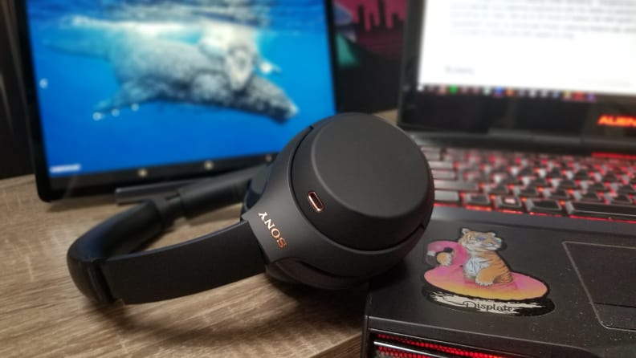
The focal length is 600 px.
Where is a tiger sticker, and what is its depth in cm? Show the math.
Pixel: (480, 278)
Edges: (427, 255), (552, 307)
Apparent span = √((552 − 427)² + (307 − 255)²) = 135 px
Real span ≈ 7.2 cm
Distance = focal length × real span ÷ apparent span = 600 × 7.2 ÷ 135 = 32.0 cm
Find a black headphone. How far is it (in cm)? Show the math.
Pixel: (282, 219)
Edges: (73, 277), (430, 174)
Apparent span = √((430 − 73)² + (277 − 174)²) = 372 px
Real span ≈ 18.1 cm
Distance = focal length × real span ÷ apparent span = 600 × 18.1 ÷ 372 = 29.2 cm
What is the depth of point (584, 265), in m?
0.337
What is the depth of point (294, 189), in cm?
29.4
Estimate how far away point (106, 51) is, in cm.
45.6
